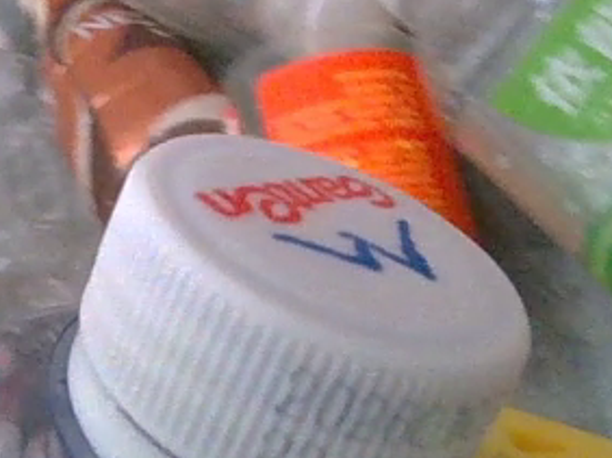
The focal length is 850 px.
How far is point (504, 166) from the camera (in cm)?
18.2
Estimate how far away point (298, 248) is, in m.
0.060
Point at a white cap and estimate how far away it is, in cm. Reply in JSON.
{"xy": [298, 339], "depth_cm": 5.1}
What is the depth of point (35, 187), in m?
0.310
